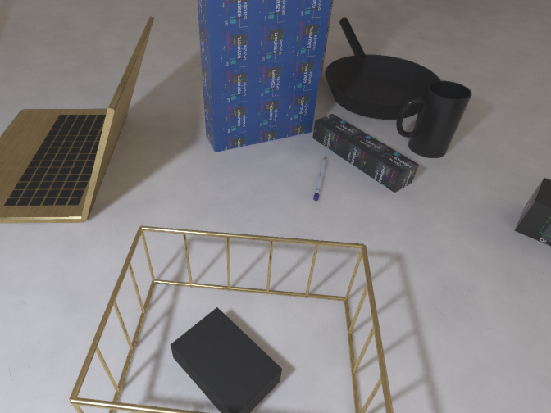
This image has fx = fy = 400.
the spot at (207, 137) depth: 28.8 inches
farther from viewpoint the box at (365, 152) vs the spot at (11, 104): The spot at (11, 104)
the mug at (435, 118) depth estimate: 26.9 inches
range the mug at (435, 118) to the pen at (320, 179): 8.6 inches
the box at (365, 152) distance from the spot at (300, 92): 6.1 inches
